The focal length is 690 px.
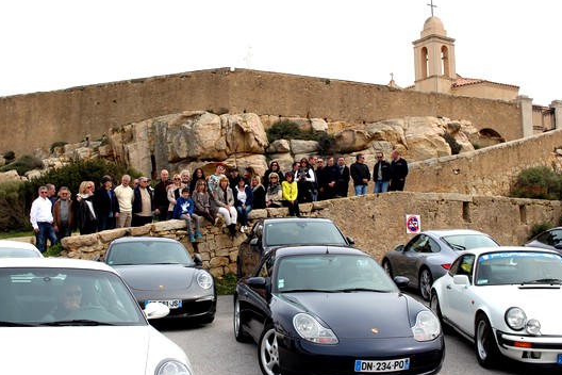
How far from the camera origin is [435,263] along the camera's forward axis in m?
12.2

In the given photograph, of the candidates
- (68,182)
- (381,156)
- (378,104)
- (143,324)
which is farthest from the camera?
(378,104)

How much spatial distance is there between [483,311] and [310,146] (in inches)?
948

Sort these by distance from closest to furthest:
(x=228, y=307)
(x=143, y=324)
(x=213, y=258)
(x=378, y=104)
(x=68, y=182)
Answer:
(x=143, y=324) < (x=228, y=307) < (x=213, y=258) < (x=68, y=182) < (x=378, y=104)

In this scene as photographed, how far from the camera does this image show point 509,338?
7104 mm

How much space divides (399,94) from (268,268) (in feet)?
99.1

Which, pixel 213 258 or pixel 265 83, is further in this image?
pixel 265 83

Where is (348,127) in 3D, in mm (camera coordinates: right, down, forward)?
(3472, -3091, 35409)

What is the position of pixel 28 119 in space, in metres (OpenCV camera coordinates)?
(-13.97, -3.74, 37.80)

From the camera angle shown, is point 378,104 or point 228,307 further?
point 378,104

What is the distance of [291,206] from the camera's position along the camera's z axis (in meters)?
15.8

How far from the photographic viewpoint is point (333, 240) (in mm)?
12029

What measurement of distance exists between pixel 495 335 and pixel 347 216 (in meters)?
9.52

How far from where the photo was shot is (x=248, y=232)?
603 inches

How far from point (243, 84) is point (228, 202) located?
19.8 m

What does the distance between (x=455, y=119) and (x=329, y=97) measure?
25.8 feet

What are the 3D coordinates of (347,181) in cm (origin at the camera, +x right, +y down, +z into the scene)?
(173, -15, 1797)

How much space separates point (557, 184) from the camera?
2563 cm

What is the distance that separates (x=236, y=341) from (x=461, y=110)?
32893mm

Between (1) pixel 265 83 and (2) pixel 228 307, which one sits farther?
(1) pixel 265 83

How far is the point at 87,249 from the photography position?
45.2ft

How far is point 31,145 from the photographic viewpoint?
37.6m

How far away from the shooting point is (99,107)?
36.1m
